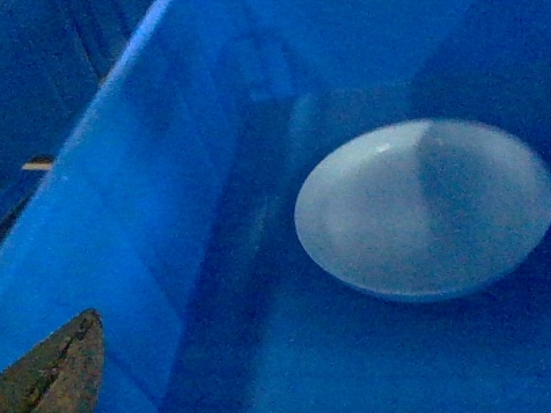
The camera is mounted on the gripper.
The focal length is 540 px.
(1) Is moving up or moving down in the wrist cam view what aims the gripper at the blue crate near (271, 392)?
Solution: down
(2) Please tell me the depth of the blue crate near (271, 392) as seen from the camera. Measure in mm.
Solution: ~353 millimetres
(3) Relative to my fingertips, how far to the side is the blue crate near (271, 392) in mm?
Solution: left: 20 millimetres
